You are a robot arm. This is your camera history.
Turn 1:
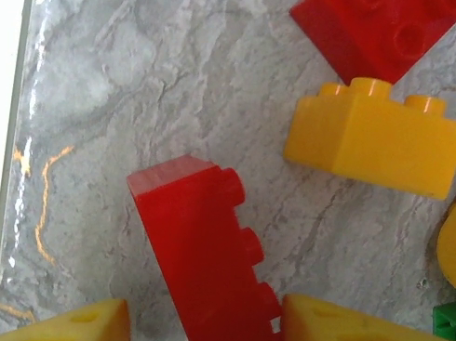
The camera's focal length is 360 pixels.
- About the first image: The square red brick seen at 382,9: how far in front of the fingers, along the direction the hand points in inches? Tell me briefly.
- 1.1 in along the approach axis.
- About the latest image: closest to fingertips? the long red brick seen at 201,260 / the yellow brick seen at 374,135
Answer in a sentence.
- The answer is the long red brick.
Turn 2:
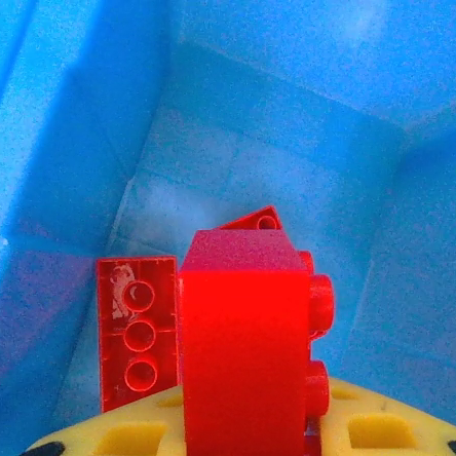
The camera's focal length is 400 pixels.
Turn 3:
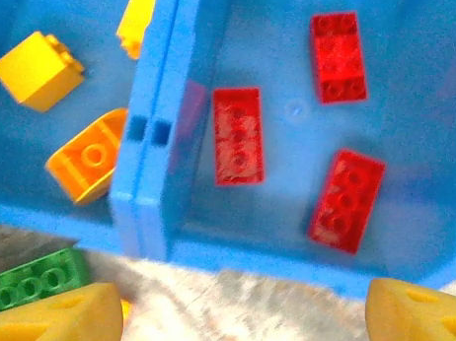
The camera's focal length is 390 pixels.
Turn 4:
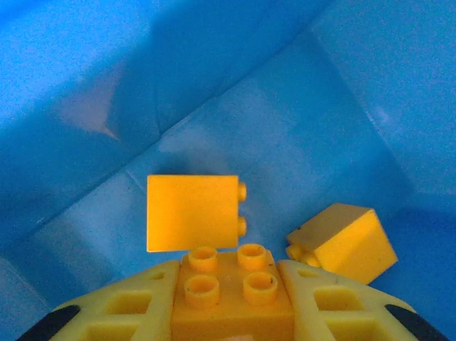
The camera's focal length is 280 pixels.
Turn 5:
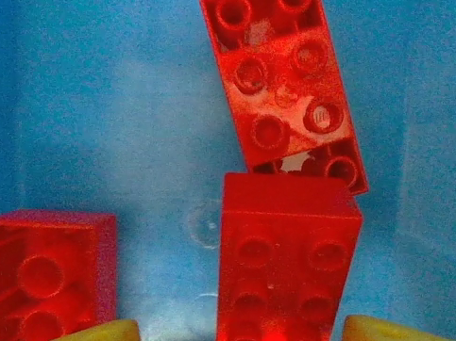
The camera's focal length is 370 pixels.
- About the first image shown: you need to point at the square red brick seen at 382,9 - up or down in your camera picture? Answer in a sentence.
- It has to go up to point at the square red brick seen at 382,9.
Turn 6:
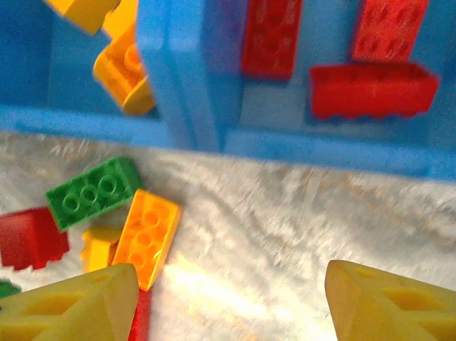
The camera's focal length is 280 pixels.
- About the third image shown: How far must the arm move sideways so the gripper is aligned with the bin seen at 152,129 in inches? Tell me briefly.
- Should be 1.5 in to the left.
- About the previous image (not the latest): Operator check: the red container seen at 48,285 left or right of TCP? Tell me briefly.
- Left, no doubt.
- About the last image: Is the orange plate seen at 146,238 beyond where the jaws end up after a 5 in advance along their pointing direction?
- No.
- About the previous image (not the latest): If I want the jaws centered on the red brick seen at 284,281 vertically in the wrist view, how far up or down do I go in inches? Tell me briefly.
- Approximately 0.6 in up.
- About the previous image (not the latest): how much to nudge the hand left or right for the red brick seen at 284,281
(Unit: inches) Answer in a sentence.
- It's 0.4 in to the right.
